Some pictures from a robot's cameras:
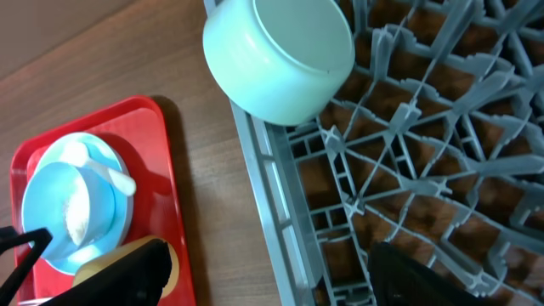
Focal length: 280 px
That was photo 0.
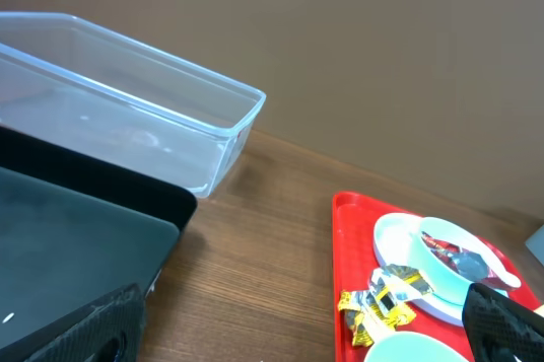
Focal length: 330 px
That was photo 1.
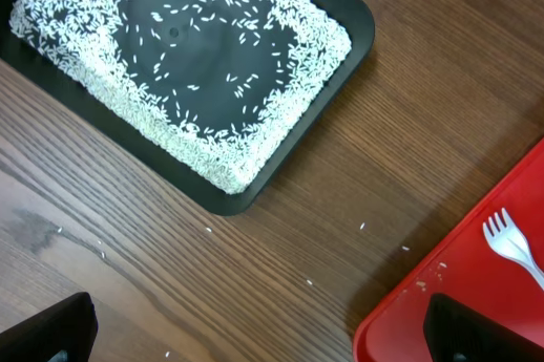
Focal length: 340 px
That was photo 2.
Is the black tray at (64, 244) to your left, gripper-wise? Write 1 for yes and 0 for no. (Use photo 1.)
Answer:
1
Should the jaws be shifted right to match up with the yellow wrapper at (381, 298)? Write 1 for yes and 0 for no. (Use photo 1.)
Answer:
1
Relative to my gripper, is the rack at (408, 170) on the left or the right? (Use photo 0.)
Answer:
right
